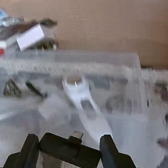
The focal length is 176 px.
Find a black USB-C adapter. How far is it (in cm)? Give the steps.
Position in the image: (70, 154)
Opposite edges: (65, 162), (75, 136)
Span in pixels = sqrt((75 - 65)**2 + (162 - 136)**2) = 28 px
True span ~ 1.9 cm
Distance = focal length * true span / span in pixels = 176 * 1.9 / 28 = 11.9 cm
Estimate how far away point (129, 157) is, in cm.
9.0
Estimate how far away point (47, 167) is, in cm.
19.7
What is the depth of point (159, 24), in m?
0.346
